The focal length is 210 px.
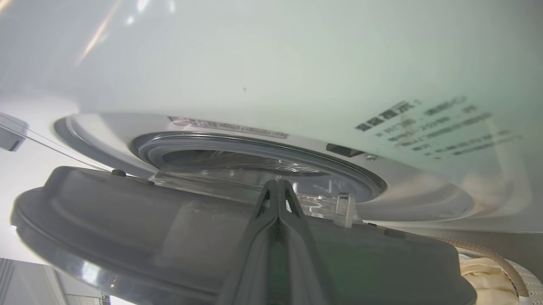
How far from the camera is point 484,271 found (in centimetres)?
34.7

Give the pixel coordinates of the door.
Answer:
(127,224)

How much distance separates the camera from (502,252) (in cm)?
27.9
